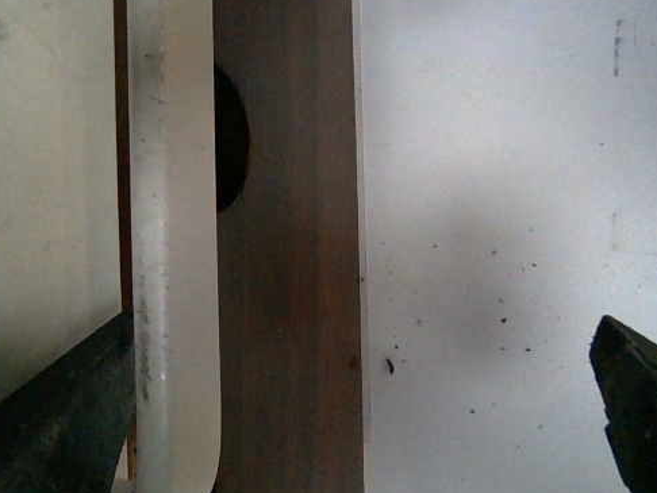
Please estimate the fingertips' distance from the handle bar at (168, 176).
(A) 1.0 inches
(B) 1.9 inches
Answer: (B)
